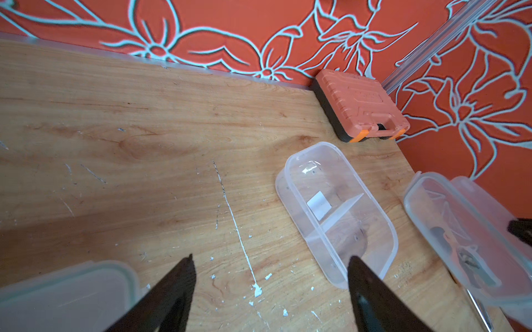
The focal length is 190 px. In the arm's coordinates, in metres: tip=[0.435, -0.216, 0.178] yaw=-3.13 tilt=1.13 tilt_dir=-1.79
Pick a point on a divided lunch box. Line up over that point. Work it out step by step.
Divided lunch box: pixel (316, 178)
Going straight down, the gripper lands at: (210, 284)
Error right in the picture ≈ 0.174 m
Error up in the picture ≈ 0.167 m
Picture right, in the arm's axes = (cos(yaw), sin(yaw)) = (cos(-3.13), sin(-3.13)) = (-1.000, -0.012)
Picture up, in the arm's axes = (-sin(yaw), cos(yaw)) = (0.012, -1.000)
Move = error right × picture right + error up × picture up = 0.174 × (-1.000, -0.012) + 0.167 × (0.012, -1.000) = (-0.172, -0.169) m
Target = tip + move = (0.435, -0.216) + (-0.172, -0.169) = (0.263, -0.385) m
Distance to move = √((-0.172)² + (-0.169)²) = 0.241 m
Lined up before the move (within 0.02 m)? 0.241 ≥ 0.02, so no
